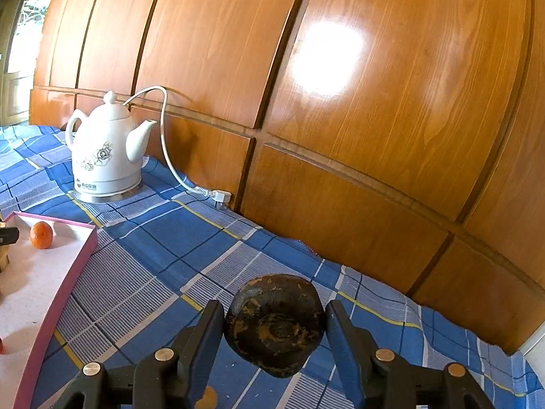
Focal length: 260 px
What would you say the width of the dark round fruit near x=275, y=317 is? Use centimetres. Tell me briefly. Somewhere near 4.5 centimetres.
How do the dark round fruit near x=275, y=317 and the small yellow fruit near x=206, y=405 compare, which is closer to the camera? Tell me briefly. The dark round fruit is nearer.
what depth is the tray at
Use centimetres. Tell me briefly. The depth is 24.3 centimetres.
